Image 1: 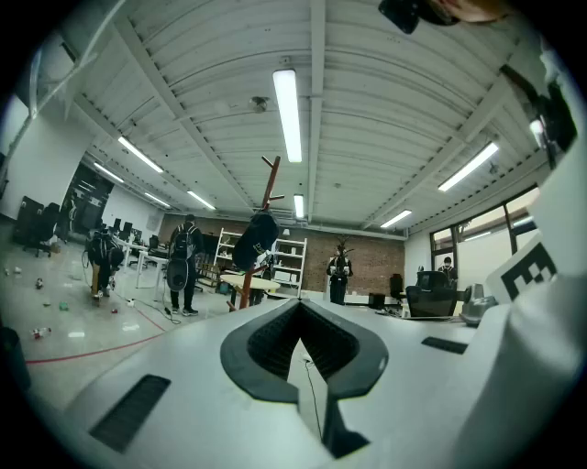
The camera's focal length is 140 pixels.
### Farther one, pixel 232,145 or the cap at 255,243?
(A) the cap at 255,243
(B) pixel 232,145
B

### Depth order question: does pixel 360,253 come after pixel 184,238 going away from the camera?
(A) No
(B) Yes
B

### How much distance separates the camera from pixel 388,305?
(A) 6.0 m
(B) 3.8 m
B

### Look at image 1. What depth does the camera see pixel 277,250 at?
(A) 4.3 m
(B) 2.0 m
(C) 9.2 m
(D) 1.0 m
A

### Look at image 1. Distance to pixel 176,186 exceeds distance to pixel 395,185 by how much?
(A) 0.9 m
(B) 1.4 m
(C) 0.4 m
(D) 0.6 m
A

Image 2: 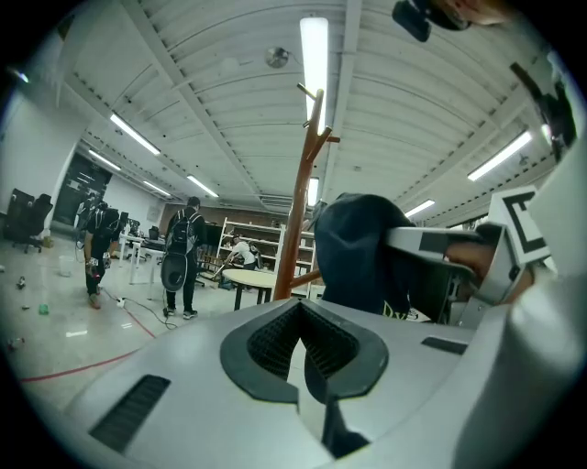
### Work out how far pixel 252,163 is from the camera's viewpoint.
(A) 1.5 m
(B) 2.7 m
B

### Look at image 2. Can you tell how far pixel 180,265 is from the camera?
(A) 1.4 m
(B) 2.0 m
A

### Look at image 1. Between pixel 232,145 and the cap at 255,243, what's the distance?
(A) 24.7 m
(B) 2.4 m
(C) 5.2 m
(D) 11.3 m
B

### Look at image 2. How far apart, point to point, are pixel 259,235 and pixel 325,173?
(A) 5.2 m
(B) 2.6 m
B

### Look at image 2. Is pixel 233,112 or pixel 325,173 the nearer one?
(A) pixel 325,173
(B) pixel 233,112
B

